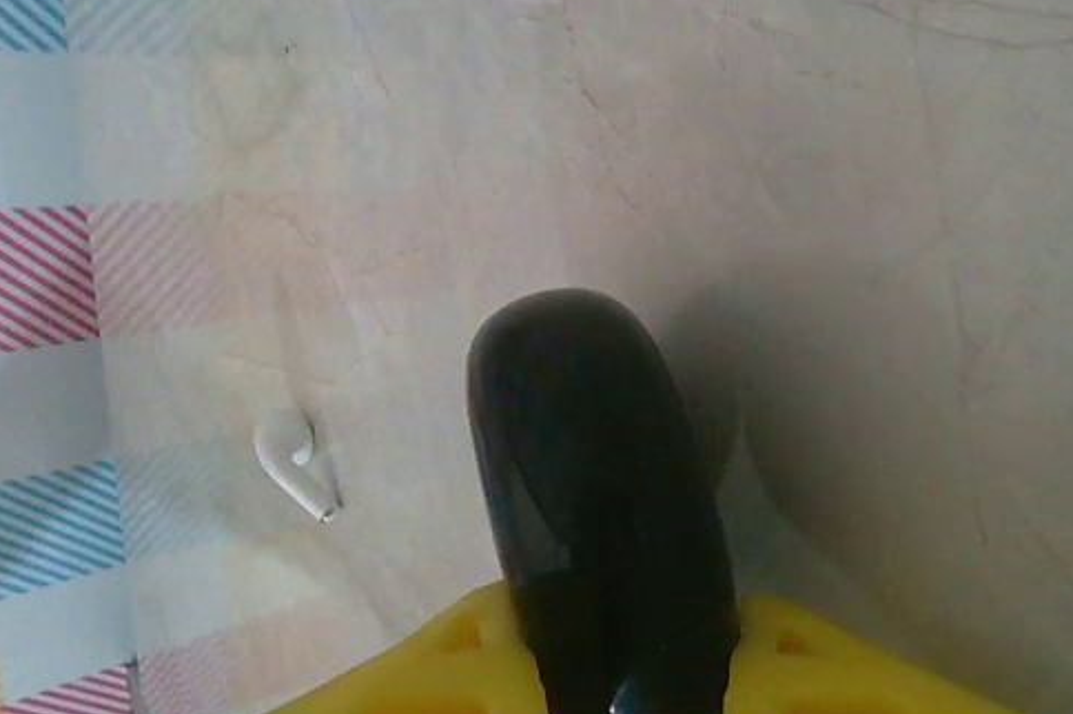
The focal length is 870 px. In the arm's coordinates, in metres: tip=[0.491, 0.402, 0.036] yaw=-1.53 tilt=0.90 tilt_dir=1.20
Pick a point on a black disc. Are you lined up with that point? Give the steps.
Black disc: at (586, 497)
Spot straight below the gripper: (755, 597)
Offset right in the image ≈ 0.008 m, after correcting for the viewing angle (in raw pixels, the point is left of the landing spot)
Offset up in the image ≈ 0.022 m
Image right, in the arm's axes = (cos(yaw), sin(yaw)) = (cos(-1.53), sin(-1.53)) = (0.041, -0.999)
Image up, in the arm's axes = (-sin(yaw), cos(yaw)) = (0.999, 0.041)
Move = offset right * image right + offset up * image up = 0.008 * (0.041, -0.999) + 0.022 * (0.999, 0.041) = (0.022, -0.007) m
Target = tip + move = (0.491, 0.402) + (0.022, -0.007) = (0.513, 0.395) m
Distance to move = sqrt(0.022^2 + (-0.007)^2) = 0.023 m
Lined up (within 0.02 m)? 0.023 >= 0.02, so no
